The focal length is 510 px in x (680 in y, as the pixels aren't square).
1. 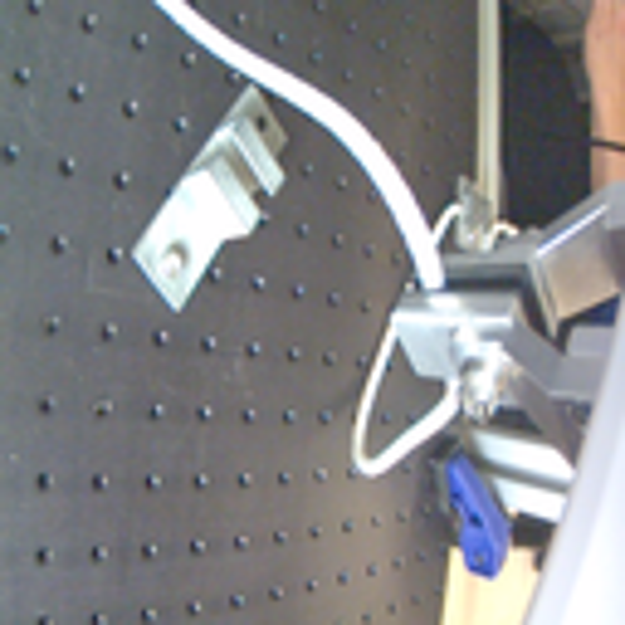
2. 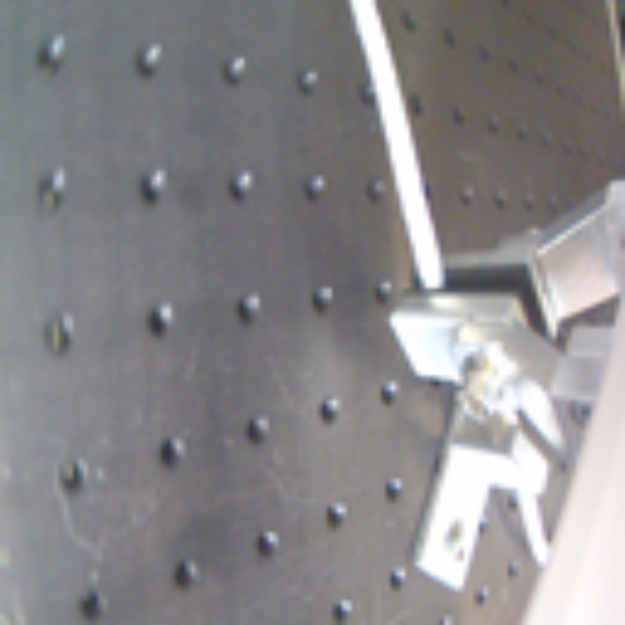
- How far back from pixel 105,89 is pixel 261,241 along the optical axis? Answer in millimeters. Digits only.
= 25
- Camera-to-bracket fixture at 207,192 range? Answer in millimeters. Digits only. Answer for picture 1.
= 216
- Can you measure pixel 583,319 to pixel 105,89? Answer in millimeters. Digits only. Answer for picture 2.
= 256
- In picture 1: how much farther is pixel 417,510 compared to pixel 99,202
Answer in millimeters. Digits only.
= 131
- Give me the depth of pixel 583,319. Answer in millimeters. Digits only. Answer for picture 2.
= 261
